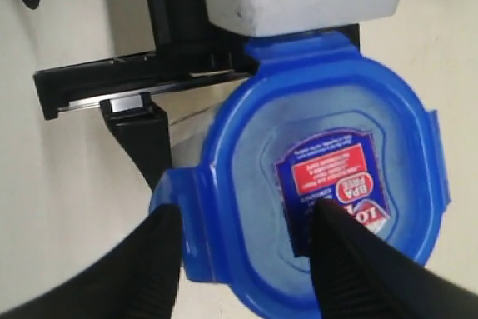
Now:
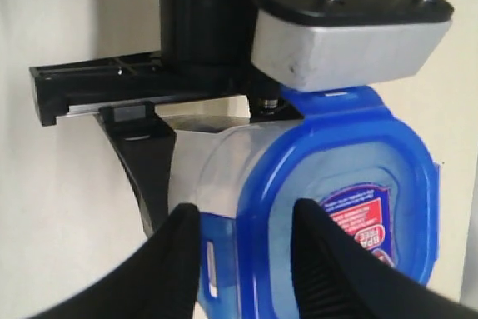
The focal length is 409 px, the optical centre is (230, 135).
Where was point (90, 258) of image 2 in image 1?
hidden
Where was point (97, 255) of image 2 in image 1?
hidden
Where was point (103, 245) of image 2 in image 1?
hidden
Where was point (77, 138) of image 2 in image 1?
[105, 144]
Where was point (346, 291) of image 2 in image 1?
on the gripper
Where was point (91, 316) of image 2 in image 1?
on the gripper
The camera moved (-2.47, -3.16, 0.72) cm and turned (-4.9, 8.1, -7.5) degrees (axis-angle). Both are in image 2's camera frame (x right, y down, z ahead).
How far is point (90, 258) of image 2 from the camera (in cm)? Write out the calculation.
Match in image 1: hidden, so can't triangulate
Depth ≈ 25.7 cm
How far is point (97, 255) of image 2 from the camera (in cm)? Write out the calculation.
Match in image 1: hidden, so can't triangulate
Depth ≈ 25.9 cm
